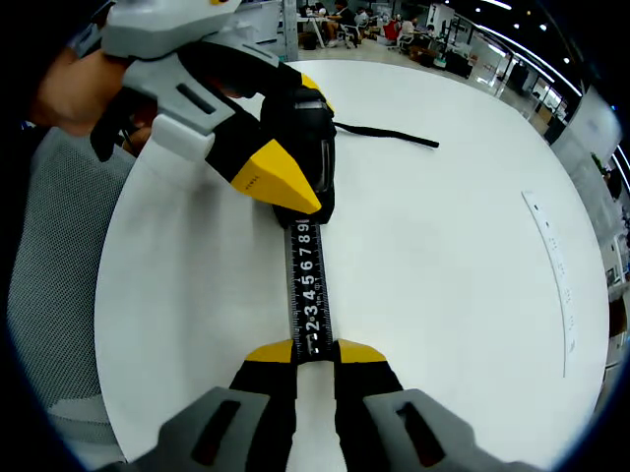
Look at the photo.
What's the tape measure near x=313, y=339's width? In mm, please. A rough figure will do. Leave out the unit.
22
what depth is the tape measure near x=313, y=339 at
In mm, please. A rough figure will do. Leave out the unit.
110
